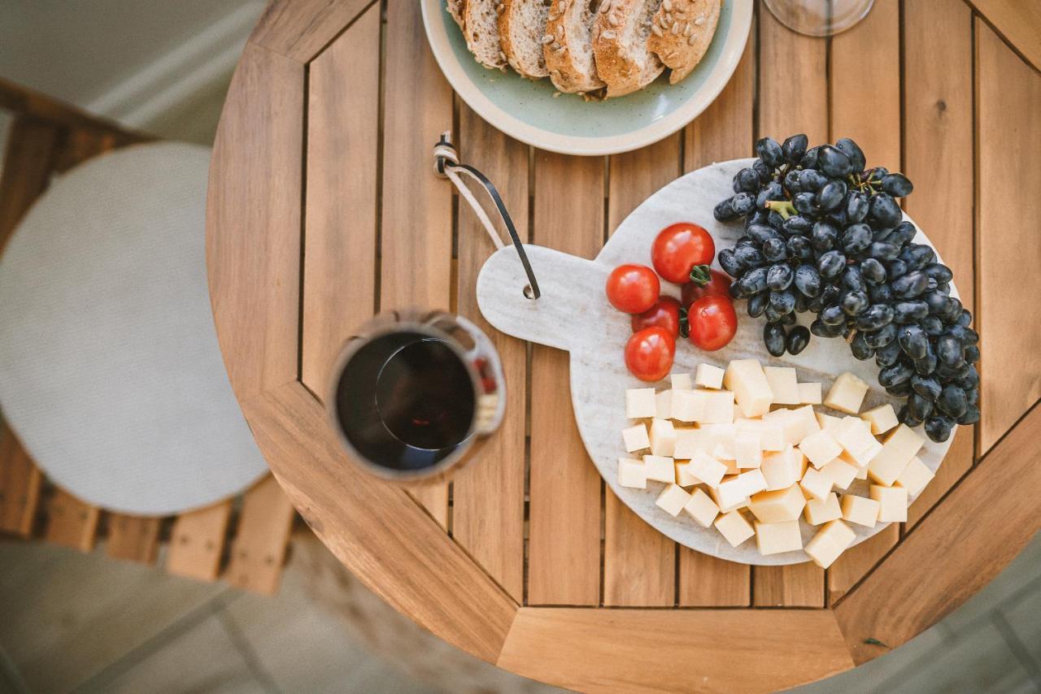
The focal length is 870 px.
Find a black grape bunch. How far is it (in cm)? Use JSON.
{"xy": [851, 275], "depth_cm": 54.3}
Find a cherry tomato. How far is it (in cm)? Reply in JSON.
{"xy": [681, 251], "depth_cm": 57.8}
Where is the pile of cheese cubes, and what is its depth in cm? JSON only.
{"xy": [772, 456], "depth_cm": 57.9}
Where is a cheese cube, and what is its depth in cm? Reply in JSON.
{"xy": [895, 456], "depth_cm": 59.1}
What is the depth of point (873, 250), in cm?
54.3
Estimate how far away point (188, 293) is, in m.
0.715
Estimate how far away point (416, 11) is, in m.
0.614
